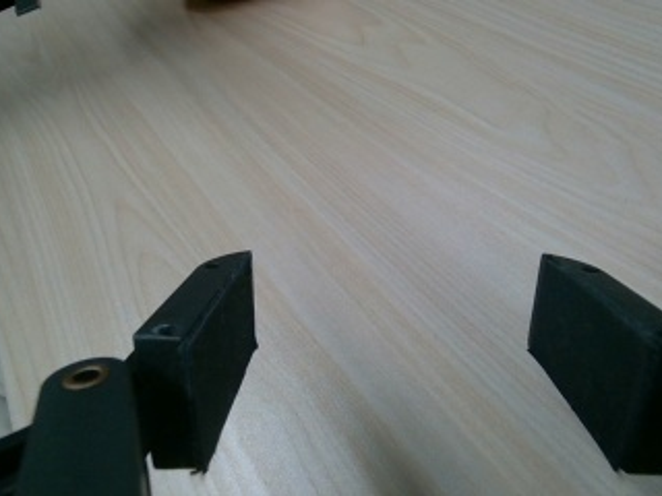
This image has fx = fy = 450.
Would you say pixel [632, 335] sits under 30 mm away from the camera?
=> No
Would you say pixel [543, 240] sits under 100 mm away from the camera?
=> No
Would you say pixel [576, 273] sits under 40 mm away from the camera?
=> No
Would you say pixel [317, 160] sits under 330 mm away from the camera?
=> Yes
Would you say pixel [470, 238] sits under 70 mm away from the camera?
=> No
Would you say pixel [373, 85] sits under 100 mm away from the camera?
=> No
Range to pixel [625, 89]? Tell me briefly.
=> I'd say 197 mm.
